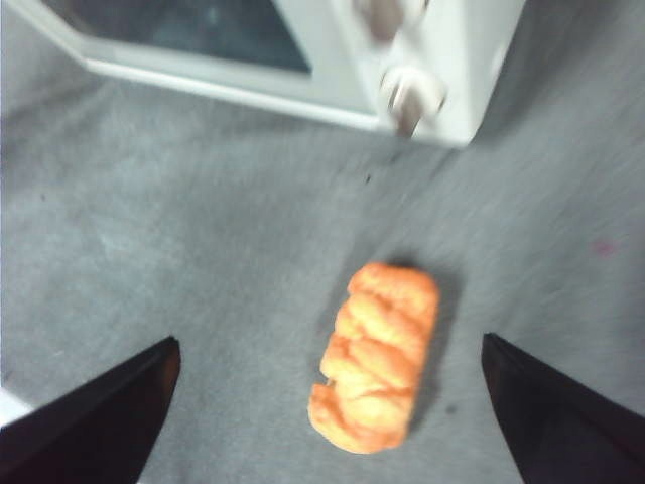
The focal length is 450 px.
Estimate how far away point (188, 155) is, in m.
0.394
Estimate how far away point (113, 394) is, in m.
0.091
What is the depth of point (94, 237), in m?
0.394
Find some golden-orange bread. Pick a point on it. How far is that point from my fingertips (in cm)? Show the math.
Where the fingertips would meet: pixel (334, 349), depth ≈ 12.3 cm
Golden-orange bread: pixel (373, 362), depth ≈ 25.2 cm
Ahead = object depth − fingertip depth = 25.2 − 12.3 = 12.9 cm
Right of the fingertips ≈ 2.3 cm
Down from the fingertips ≈ 3.8 cm
Distance = √(ahead² + right² + down²) = √(12.9² + 2.3² + 3.8²) = 13.6 cm
